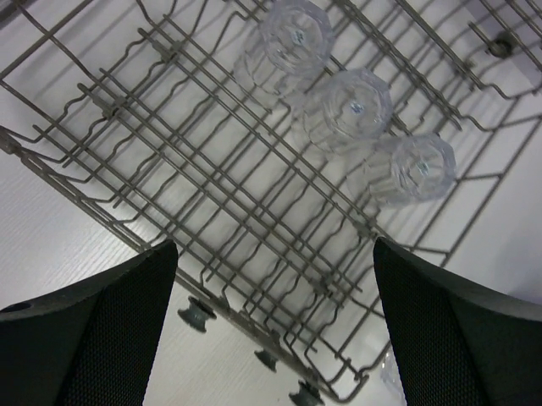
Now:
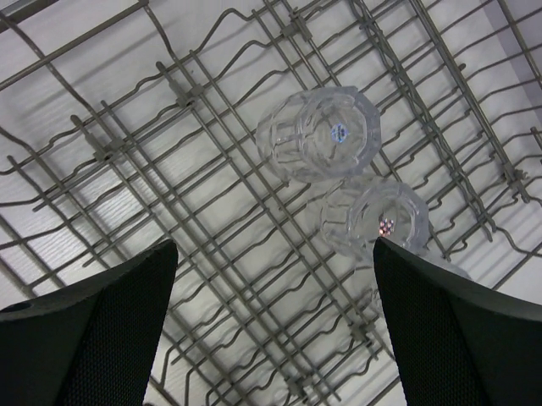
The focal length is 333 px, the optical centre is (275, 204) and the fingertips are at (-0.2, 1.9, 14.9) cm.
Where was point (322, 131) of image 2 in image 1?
[285, 39]
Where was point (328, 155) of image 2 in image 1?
[294, 57]
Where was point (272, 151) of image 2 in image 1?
[251, 81]
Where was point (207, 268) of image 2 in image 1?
[219, 195]
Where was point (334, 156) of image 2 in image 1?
[300, 57]
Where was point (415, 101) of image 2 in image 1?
[363, 21]
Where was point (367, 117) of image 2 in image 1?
[318, 21]
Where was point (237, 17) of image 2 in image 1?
out of view
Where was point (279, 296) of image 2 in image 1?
[287, 208]
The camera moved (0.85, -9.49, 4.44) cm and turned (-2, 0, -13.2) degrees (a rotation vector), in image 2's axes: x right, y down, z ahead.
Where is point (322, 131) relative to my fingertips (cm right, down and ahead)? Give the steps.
Same point in image 1: (285, 39)
Lens distortion: small
Corrected for the turn = (285, 39) rotated by (2, 0, 13.2) degrees = (325, 31)
Parallax in y = 31 - 131 = -100 px
Pixels from centre = 31 - 204 = -173 px
Depth = (focal length * move down - pixels from centre * move ahead) / parallax = (333 * (-9.49) - (-173) * 4.44) / (-100) = (-3160.17 - (-768.12)) / (-100) = -2392.05 / (-100) = 23.9 cm
Right of the camera = (x - centre x) * depth / focal length = (322 - 275) * 23.9 / 333 = 3.4 cm
Down from the camera = (y - centre y) * depth / focal length = (131 - 204) * 23.9 / 333 = -5.2 cm
From the fingertips = (right, down, depth) - fingertips = (3.4, -5.2, 23.9) - (-0.2, 1.9, 14.9) = (3.6, -7.1, 9.0) cm
Between the fingers? no
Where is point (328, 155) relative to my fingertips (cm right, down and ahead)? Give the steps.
Same point in image 1: (294, 57)
Lens distortion: small
Corrected for the turn = (294, 57) rotated by (2, 0, 13.2) degrees = (329, 51)
Parallax in y = 51 - 155 = -104 px
Pixels from centre = 51 - 204 = -153 px
Depth = (focal length * move down - pixels from centre * move ahead) / parallax = (333 * (-9.49) - (-153) * 4.44) / (-104) = (-3160.17 - (-679.32)) / (-104) = -2480.85 / (-104) = 23.9 cm
Right of the camera = (x - centre x) * depth / focal length = (328 - 275) * 23.9 / 333 = 3.8 cm
Down from the camera = (y - centre y) * depth / focal length = (155 - 204) * 23.9 / 333 = -3.5 cm
From the fingertips = (right, down, depth) - fingertips = (3.8, -3.5, 23.9) - (-0.2, 1.9, 14.9) = (4.0, -5.4, 9.0) cm
Between the fingers? no
